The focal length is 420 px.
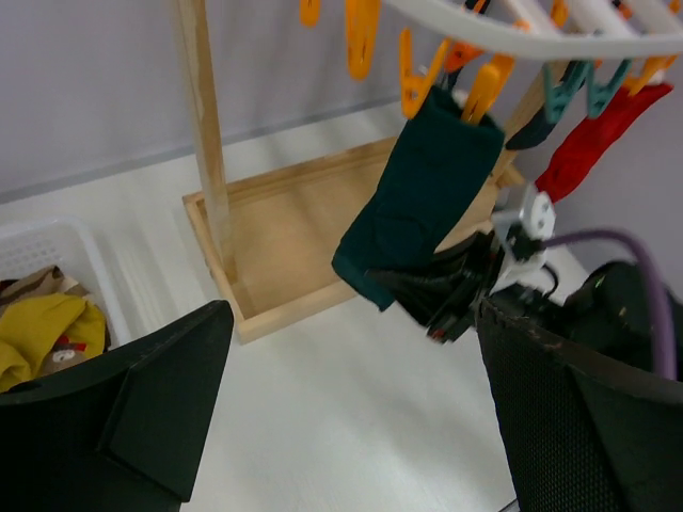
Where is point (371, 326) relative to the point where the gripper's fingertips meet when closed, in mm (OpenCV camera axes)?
(36, 87, 480)

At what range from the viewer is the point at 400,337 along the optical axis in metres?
0.629

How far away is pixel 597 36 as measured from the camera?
286 millimetres

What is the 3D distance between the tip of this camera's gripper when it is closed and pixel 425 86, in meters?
0.205

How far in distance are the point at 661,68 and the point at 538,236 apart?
0.233 metres

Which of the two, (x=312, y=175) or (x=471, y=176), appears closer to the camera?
(x=471, y=176)

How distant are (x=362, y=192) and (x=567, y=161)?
363 millimetres

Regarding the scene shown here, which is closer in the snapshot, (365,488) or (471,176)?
(471,176)

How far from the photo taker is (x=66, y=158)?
0.654 m

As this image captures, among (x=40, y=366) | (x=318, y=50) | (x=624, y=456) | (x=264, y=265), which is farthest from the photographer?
(x=318, y=50)

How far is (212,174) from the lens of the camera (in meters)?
0.407

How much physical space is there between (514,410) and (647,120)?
27.26 inches

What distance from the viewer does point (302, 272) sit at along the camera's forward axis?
0.651 m

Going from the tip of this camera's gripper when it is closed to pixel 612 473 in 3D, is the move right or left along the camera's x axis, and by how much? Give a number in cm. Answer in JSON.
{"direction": "right", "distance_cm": 4.4}

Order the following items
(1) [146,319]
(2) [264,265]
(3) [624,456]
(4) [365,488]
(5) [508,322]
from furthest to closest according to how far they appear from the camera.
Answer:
(2) [264,265]
(1) [146,319]
(4) [365,488]
(5) [508,322]
(3) [624,456]

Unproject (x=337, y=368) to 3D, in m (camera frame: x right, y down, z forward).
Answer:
(-0.013, 0.158, 0.590)

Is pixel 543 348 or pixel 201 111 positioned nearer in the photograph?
pixel 543 348

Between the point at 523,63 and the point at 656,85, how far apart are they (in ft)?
1.434

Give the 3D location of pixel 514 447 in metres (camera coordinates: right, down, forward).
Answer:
(0.045, 0.052, 0.112)

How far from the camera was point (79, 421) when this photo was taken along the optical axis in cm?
6.9

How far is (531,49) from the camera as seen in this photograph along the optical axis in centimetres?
27.1

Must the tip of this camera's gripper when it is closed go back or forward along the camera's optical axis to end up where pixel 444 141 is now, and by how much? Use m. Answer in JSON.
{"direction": "forward", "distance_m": 0.159}

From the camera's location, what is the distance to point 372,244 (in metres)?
0.395

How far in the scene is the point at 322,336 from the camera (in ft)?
2.002

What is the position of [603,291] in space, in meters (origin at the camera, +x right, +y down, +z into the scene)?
(0.176, 0.024, 0.284)

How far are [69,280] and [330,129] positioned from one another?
0.514 m

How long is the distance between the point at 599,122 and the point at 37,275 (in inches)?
26.96
